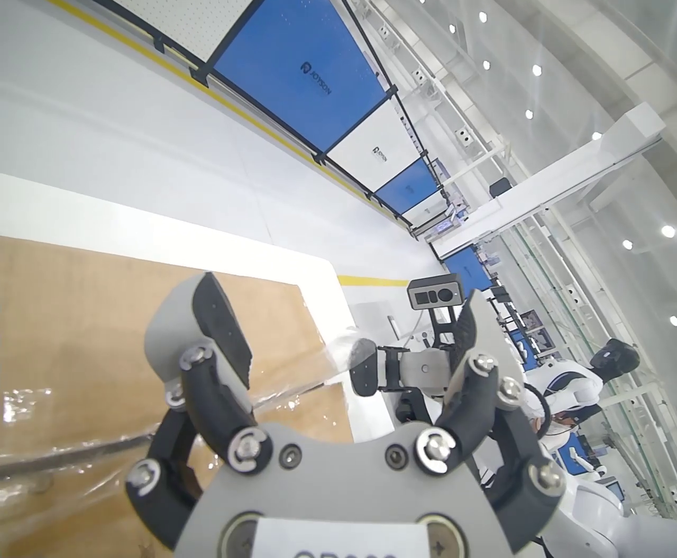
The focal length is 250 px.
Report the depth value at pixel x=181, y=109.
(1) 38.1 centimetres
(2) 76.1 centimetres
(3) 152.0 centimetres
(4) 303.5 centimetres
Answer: 3
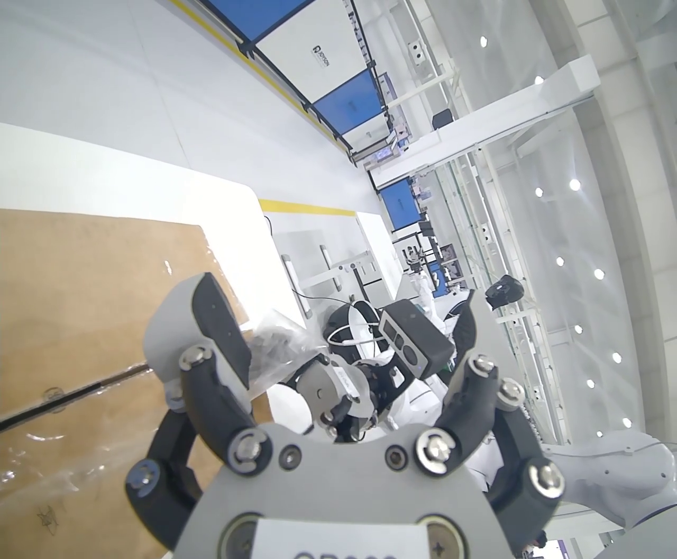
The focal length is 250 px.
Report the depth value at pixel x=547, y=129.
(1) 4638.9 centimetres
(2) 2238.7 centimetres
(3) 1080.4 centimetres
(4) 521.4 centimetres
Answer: 4
